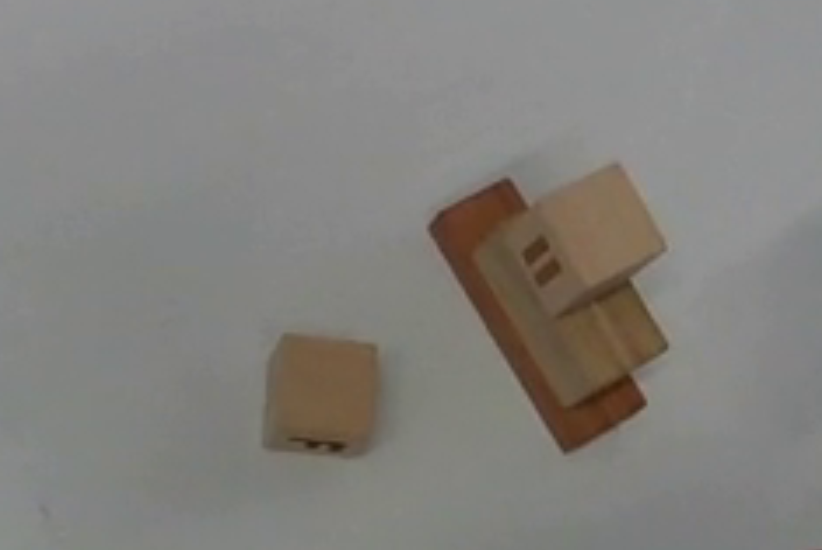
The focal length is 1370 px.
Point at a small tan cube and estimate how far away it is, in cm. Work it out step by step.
Position in the image: (323, 383)
Edge pixels: (318, 453), (325, 338)
Size in the image = sqrt((325 - 318)^2 + (453 - 338)^2) = 115 px
Actual size: about 3.5 cm
Distance = focal length * actual size / size in the image = 1370 * 3.5 / 115 = 41.7 cm
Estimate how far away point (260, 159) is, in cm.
45.4
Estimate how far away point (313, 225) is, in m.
0.454
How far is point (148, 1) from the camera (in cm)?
45.7
